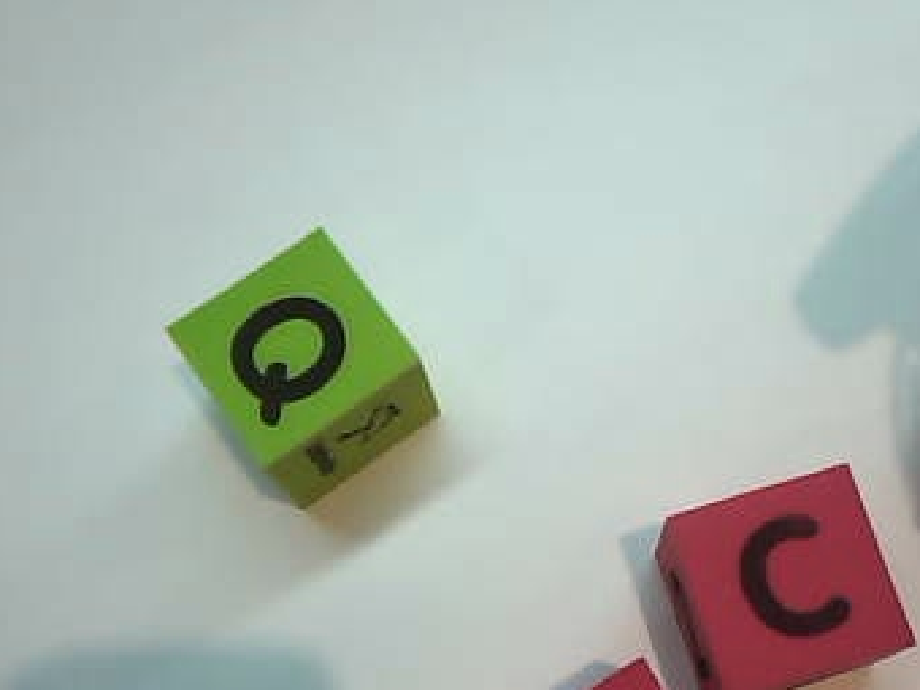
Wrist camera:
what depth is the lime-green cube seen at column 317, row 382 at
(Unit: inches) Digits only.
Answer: 13.1
